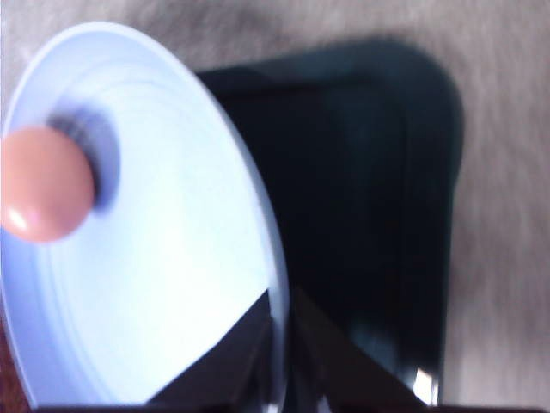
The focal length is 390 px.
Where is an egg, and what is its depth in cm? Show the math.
Position in the image: (43, 195)
Edge pixels: (47, 126), (47, 241)
Span in pixels = 241 - 126 = 115 px
Real span ≈ 5.1 cm
Depth = focal length × real span / span in pixels = 390 × 5.1 / 115 = 17.3 cm
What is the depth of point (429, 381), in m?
0.110
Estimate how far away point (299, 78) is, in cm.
12.3
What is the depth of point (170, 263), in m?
0.163
